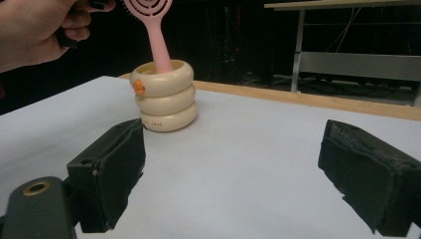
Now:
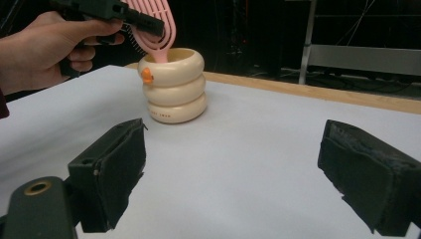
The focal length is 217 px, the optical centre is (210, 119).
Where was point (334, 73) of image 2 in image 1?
[325, 79]
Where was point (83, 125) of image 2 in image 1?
[78, 135]
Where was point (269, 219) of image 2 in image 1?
[254, 220]
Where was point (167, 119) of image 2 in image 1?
[159, 128]
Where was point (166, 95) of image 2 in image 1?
[157, 104]
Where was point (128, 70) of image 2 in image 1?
[121, 80]
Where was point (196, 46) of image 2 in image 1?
[189, 55]
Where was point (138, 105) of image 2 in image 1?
[131, 114]
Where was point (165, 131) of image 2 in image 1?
[157, 139]
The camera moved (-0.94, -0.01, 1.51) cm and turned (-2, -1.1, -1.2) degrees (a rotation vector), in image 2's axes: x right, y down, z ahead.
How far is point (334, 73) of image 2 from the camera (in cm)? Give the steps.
Same point in image 1: (325, 79)
Lens distortion: small
With the camera's turn undone = (325, 79) rotated by (2, 1.1, 1.2) degrees = (332, 73)
Shift in x = 332 - 334 = -2 px, too small to triangulate
Depth by eye ≈ 192.2 cm
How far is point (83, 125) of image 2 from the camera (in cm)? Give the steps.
Same point in image 1: (78, 135)
Lens distortion: small
With the camera's turn undone = (78, 135) rotated by (2, 1.1, 1.2) degrees = (84, 125)
Shift in x = 84 - 83 = 1 px, too small to triangulate
Depth by eye ≈ 36.6 cm
